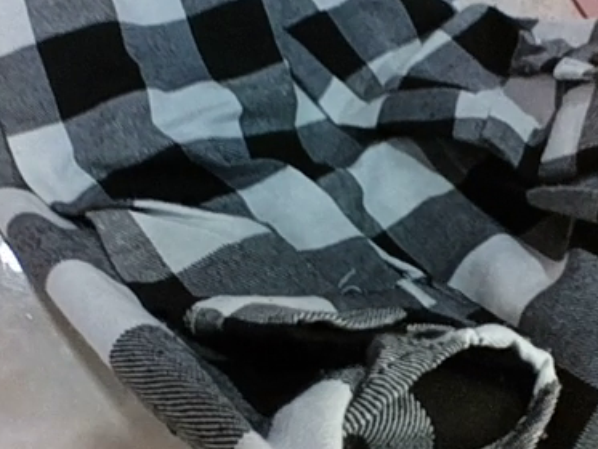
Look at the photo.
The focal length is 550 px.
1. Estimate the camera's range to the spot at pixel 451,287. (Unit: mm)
206 mm
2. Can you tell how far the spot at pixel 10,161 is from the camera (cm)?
19.0 cm
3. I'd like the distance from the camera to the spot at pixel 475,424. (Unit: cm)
10.2 cm
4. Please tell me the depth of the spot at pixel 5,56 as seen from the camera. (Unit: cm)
19.2 cm
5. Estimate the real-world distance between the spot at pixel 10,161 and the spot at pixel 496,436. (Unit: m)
0.187 m
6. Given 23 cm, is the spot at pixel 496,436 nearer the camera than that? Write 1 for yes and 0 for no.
1
